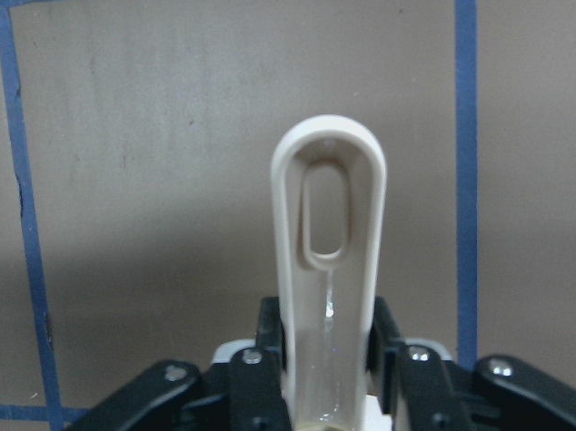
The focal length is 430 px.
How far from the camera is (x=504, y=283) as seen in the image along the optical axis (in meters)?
0.209

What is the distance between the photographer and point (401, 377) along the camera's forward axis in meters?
0.100

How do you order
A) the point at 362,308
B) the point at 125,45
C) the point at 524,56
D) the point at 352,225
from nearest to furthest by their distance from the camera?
the point at 362,308, the point at 352,225, the point at 524,56, the point at 125,45

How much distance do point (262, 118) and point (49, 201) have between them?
0.425 ft

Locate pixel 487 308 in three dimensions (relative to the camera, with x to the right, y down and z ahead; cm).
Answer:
(10.0, 4.7, 21.2)

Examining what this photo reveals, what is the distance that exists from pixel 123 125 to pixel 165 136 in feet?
0.080

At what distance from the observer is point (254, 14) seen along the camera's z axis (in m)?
0.210

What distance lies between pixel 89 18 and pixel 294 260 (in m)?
0.178

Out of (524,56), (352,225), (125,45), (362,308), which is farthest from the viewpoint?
(125,45)

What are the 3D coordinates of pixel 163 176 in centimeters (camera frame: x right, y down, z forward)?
(-6.7, -2.1, 22.8)

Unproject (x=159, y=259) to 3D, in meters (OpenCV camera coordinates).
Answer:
(-0.070, 0.024, 0.234)

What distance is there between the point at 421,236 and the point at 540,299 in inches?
2.59

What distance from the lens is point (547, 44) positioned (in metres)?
0.192

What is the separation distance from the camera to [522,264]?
206mm

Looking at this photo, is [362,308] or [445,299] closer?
[362,308]

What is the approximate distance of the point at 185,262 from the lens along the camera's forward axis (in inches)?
9.14

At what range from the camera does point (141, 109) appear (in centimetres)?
22.5

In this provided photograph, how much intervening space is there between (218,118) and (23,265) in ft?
0.473

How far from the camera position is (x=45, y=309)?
24.9cm

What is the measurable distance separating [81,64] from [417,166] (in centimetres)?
18.3

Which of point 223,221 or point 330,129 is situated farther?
point 223,221

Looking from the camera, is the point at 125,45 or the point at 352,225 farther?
the point at 125,45

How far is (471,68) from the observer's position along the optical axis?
198 mm
